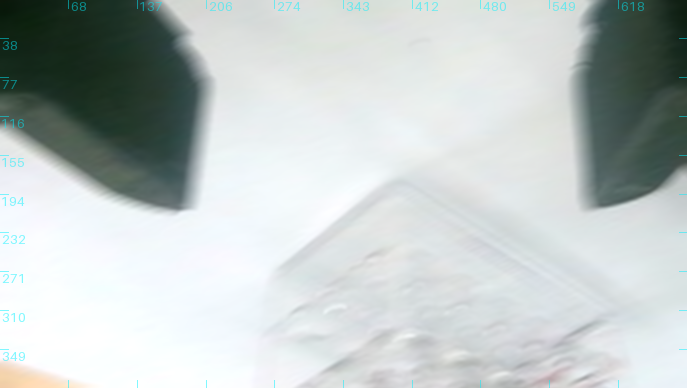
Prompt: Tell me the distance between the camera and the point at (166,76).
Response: around 3.7 inches

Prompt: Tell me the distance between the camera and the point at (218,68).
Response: around 8.7 inches

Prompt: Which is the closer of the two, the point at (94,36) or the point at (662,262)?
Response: the point at (94,36)

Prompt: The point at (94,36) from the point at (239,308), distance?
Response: around 9.9 inches

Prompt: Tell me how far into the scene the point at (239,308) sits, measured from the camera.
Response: around 12.7 inches

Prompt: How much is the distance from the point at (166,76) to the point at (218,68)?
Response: around 5.1 inches

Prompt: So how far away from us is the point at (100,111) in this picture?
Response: around 3.3 inches

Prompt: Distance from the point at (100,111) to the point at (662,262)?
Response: around 10.9 inches

